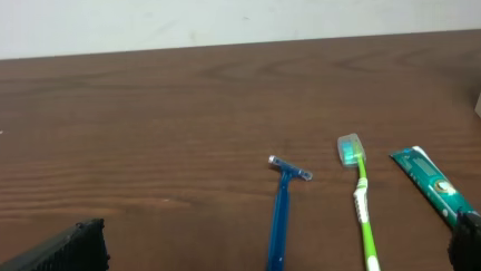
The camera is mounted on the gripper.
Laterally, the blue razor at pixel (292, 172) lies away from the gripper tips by 21 millimetres to the right.
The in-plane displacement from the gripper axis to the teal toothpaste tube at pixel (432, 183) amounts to 143 millimetres to the right and 128 millimetres down.
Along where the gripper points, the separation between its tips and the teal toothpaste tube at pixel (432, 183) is 185 millimetres.
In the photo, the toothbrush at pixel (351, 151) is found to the right of the gripper.
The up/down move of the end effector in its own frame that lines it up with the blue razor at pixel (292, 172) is 138 millimetres down.
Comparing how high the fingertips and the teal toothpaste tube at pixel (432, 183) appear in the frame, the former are lower.
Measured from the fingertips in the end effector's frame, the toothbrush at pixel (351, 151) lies 80 millimetres to the right, 125 millimetres down and 233 millimetres forward.
